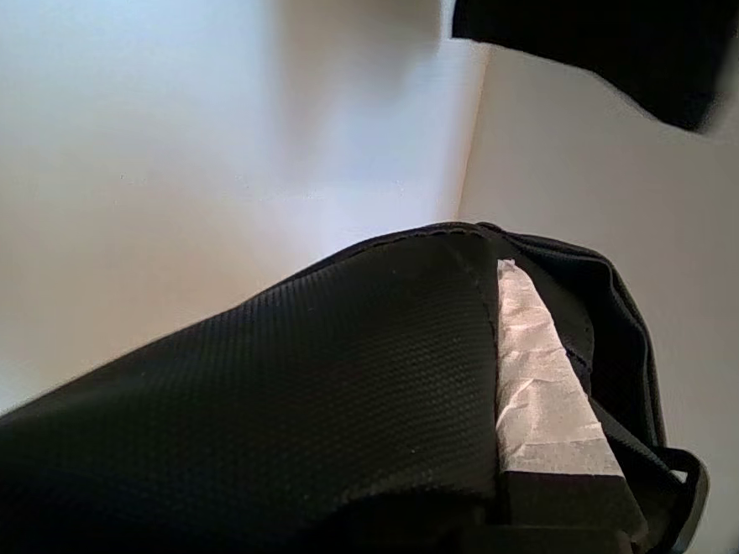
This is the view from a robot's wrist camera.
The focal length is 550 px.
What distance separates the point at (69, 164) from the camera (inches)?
20.0 in

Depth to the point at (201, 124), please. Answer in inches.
21.3 in

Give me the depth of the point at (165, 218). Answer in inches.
22.6 in

